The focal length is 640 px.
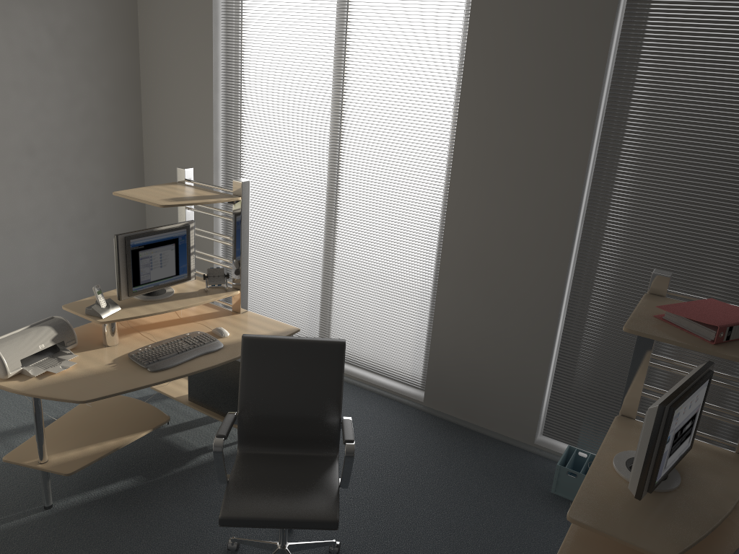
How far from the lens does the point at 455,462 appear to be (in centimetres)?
393

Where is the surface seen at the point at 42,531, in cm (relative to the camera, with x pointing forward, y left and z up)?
(313, 160, -125)

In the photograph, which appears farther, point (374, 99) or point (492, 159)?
point (374, 99)

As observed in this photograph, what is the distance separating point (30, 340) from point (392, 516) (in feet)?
6.76

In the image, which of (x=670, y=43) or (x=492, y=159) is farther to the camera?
(x=492, y=159)

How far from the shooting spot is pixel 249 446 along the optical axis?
3044mm

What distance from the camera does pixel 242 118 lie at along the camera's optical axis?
15.7ft

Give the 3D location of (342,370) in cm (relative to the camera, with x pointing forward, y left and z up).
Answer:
(300, 13, -44)

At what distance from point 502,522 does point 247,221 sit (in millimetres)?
2237

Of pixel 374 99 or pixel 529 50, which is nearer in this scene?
pixel 529 50

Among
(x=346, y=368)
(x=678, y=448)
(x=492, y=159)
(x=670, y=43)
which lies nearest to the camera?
(x=678, y=448)

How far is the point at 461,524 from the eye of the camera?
3.41 metres

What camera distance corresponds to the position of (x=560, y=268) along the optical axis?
3.73m

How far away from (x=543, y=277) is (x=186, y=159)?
2.98 metres

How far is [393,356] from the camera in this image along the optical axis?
460cm

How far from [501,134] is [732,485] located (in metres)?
2.16

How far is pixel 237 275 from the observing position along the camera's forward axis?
3929 millimetres

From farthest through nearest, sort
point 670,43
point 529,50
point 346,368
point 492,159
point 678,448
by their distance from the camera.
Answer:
point 346,368 → point 492,159 → point 529,50 → point 670,43 → point 678,448

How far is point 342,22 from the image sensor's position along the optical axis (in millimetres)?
4260

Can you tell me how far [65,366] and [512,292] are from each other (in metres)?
2.52

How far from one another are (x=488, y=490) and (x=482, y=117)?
2.17 metres

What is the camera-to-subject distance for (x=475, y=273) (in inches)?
158

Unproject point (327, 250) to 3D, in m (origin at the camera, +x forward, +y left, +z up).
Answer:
(4.67, 0.31, 0.19)
